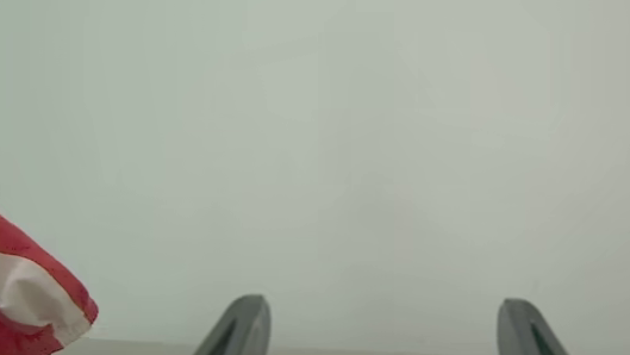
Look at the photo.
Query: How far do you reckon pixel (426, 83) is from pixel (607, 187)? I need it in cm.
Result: about 19.8 centimetres
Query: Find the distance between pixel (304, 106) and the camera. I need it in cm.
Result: about 62.9 centimetres
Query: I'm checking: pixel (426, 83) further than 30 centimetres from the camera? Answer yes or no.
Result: yes
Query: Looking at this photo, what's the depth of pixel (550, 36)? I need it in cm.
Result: about 51.4 centimetres
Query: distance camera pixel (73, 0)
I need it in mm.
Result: about 719 millimetres
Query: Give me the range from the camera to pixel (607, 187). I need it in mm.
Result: about 520 millimetres
